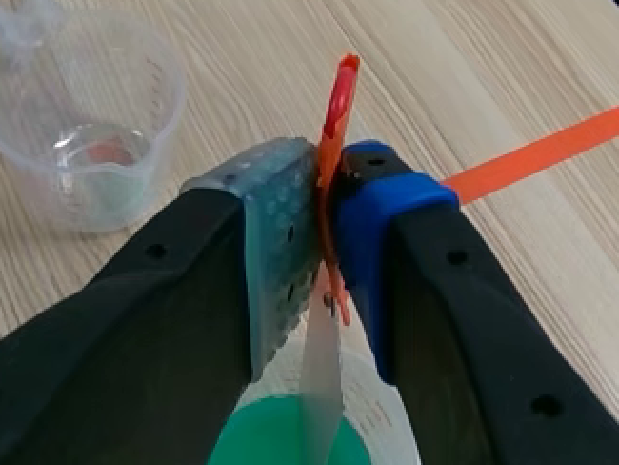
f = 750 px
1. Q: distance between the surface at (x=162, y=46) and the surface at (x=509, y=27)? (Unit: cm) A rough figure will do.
around 27 centimetres
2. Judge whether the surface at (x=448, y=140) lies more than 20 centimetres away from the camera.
yes
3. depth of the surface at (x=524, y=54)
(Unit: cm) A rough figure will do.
around 51 centimetres
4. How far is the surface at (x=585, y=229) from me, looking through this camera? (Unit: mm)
around 451 millimetres
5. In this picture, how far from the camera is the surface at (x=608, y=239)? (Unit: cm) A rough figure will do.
around 45 centimetres
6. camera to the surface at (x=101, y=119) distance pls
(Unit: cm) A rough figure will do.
around 45 centimetres
